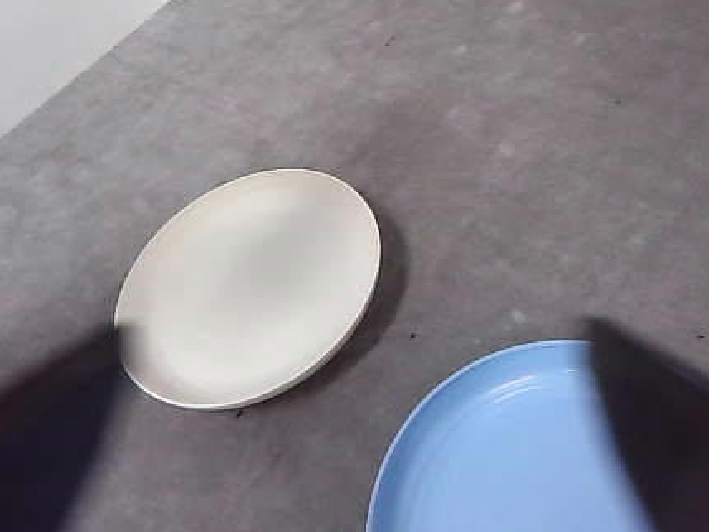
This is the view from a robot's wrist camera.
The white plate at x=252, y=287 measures 20.0cm across.
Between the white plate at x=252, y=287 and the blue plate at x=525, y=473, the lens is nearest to the blue plate.
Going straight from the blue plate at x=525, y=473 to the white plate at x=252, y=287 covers 23.8cm.
